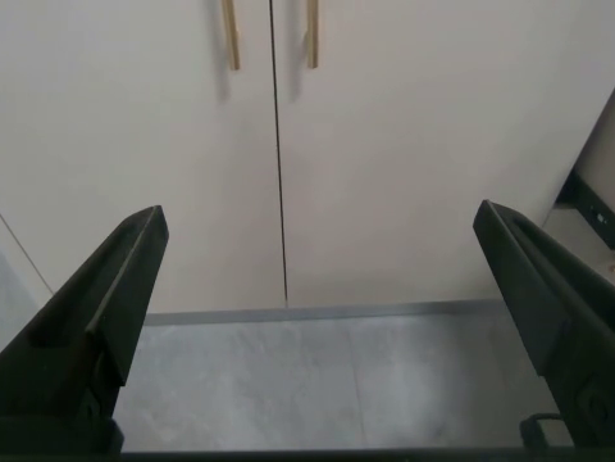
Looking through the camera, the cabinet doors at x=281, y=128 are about 0.500 m away.
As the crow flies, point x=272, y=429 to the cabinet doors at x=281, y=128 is 0.502 m.
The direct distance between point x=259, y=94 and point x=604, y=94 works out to 0.410 m.
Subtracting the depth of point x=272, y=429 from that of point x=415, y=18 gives -0.276 m.
